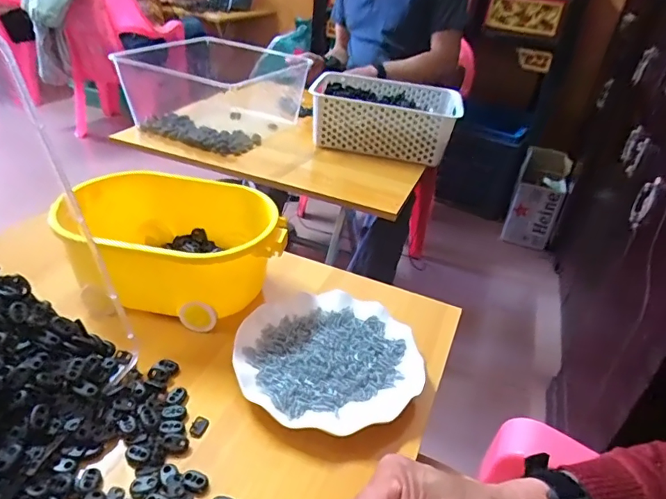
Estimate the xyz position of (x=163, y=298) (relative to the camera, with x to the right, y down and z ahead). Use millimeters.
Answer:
(-176, 51, 498)

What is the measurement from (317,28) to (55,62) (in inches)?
43.76

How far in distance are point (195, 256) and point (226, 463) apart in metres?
0.185

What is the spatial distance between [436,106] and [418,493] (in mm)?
957

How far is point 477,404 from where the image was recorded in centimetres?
130.9

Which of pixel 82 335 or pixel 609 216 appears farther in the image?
pixel 609 216

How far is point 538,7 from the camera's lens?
5.261ft

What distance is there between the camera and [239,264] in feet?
1.683

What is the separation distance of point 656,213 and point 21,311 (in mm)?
882

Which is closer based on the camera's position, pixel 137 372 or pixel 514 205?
pixel 137 372

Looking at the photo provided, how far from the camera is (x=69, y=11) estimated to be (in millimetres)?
1767

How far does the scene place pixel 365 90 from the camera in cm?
110.2

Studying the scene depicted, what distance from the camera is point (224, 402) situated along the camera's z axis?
450 millimetres

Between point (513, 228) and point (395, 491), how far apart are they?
1608 millimetres

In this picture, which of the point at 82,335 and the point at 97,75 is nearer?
the point at 82,335

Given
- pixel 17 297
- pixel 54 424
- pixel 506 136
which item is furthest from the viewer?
pixel 506 136

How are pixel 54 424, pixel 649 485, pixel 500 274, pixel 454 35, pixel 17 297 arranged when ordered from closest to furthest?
1. pixel 649 485
2. pixel 54 424
3. pixel 17 297
4. pixel 454 35
5. pixel 500 274

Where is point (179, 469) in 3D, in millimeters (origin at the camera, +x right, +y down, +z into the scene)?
(-124, 178, 388)

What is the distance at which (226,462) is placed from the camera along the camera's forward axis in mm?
398

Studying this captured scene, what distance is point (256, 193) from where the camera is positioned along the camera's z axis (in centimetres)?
58.2

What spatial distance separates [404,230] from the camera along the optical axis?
1607mm

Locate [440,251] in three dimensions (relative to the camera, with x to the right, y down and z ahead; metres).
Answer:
(0.402, 0.007, 1.798)

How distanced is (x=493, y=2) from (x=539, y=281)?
99.6 cm
